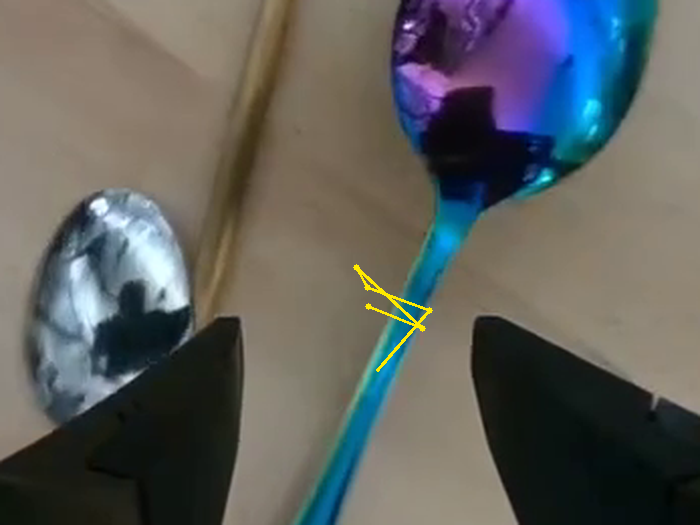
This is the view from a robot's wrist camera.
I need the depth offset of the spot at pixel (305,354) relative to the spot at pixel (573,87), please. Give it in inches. 1.1 inches.
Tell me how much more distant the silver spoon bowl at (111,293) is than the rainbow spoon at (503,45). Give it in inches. 1.0 inches.
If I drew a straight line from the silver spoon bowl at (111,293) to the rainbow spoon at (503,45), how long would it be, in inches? 3.6 inches.
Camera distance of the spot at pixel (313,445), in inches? 5.7 inches.
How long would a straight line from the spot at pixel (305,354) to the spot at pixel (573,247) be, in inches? 2.4 inches.
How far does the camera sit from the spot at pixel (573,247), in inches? 5.4 inches.
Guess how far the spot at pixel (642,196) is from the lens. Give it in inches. 5.3 inches.
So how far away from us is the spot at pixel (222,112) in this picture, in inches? 5.1 inches.
